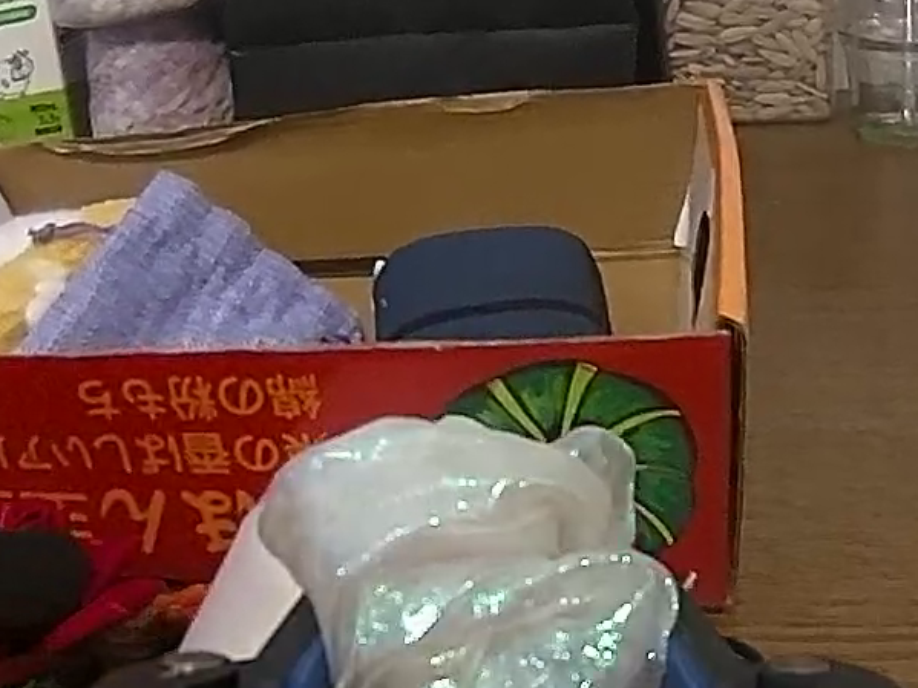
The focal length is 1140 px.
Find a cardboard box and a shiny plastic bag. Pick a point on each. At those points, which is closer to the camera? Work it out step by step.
Cardboard box: pixel (158, 451), depth ≈ 25.1 cm
Shiny plastic bag: pixel (491, 616), depth ≈ 11.9 cm
Depths: 11.9 < 25.1
Closer: shiny plastic bag
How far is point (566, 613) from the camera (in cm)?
11.9
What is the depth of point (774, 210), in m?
0.491
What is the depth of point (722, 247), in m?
0.258
